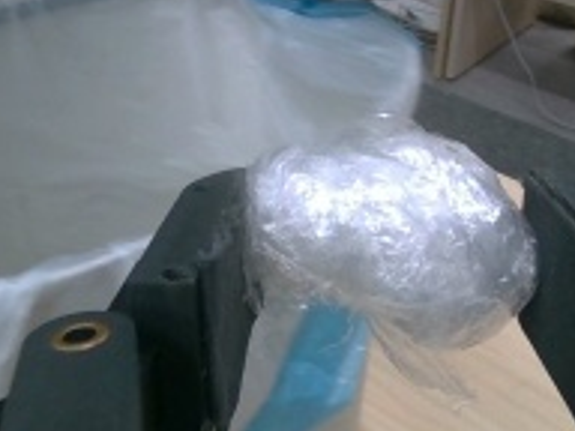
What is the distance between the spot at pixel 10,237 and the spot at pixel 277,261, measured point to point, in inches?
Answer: ~10.3 inches.
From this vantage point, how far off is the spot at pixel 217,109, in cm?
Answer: ~34.1 centimeters.
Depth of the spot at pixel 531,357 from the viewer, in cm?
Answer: ~41.0 centimeters.
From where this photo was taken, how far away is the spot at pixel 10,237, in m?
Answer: ~0.322 meters.
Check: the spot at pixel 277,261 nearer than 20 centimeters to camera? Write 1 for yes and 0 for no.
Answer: 1
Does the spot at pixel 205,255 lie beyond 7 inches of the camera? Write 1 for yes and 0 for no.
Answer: 0
